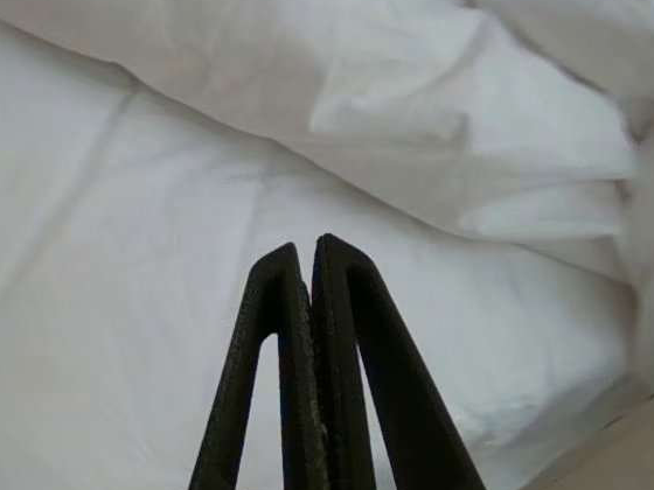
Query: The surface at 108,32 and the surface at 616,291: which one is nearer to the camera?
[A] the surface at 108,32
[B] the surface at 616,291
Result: A
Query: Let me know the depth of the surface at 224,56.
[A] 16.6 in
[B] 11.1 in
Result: A
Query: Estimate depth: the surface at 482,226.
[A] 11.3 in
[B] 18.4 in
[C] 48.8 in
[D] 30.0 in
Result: B
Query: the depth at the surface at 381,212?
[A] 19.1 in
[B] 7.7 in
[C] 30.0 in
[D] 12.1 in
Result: A
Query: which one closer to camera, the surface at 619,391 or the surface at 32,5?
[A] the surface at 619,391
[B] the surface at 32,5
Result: B
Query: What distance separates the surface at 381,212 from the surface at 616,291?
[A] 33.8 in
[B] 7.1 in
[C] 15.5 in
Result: B
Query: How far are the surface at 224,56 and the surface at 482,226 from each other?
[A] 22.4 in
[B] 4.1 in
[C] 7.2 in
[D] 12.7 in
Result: C
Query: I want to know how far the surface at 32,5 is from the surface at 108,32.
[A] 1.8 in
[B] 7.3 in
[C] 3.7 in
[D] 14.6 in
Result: A
